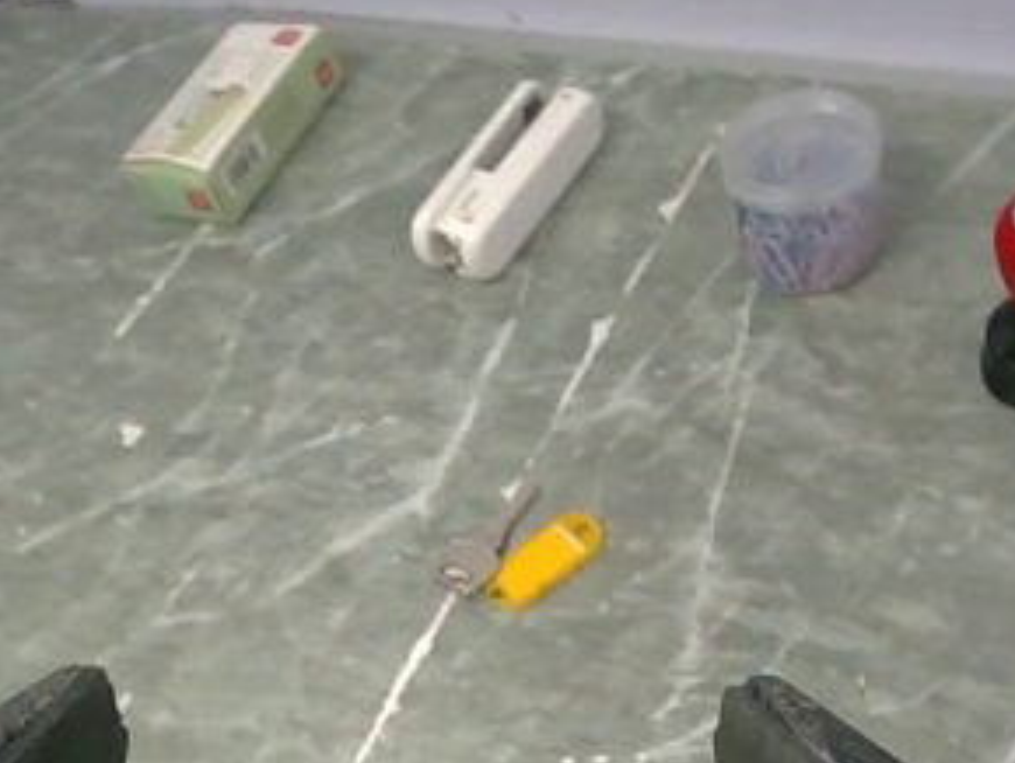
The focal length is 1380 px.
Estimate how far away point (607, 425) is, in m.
0.530
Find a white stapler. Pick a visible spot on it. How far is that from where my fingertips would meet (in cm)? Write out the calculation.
Where the fingertips would meet: pixel (442, 688), depth ≈ 14.9 cm
White stapler: pixel (519, 166), depth ≈ 59.0 cm
Forward = object depth - fingertip depth = 59.0 - 14.9 = 44.1 cm
Right of the fingertips ≈ 2.4 cm
Down from the fingertips ≈ -17.4 cm
Straight-line distance = √(forward² + right² + down²) = √(44.1² + 2.4² + (-17.4)²) = 47.5 cm
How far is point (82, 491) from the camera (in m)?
0.585
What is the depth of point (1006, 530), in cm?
45.8
